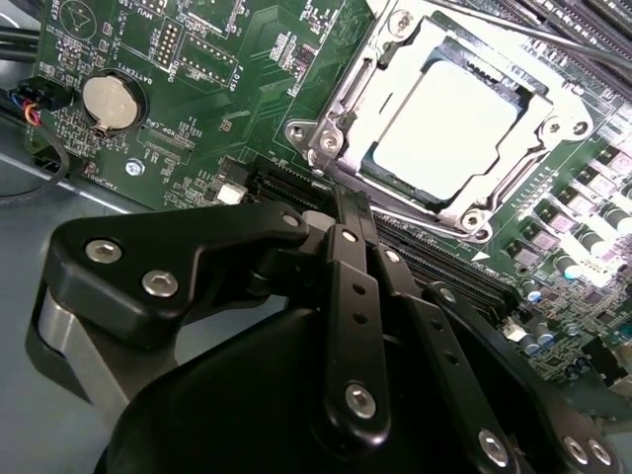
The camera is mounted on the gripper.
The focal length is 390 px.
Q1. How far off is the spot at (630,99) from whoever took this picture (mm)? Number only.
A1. 141

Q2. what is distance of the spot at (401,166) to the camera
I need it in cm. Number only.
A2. 15.1

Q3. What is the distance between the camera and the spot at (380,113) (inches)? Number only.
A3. 5.6

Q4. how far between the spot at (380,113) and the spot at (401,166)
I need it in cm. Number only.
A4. 2.2

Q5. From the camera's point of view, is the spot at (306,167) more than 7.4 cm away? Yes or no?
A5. yes

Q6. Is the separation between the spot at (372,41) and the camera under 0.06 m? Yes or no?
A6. no

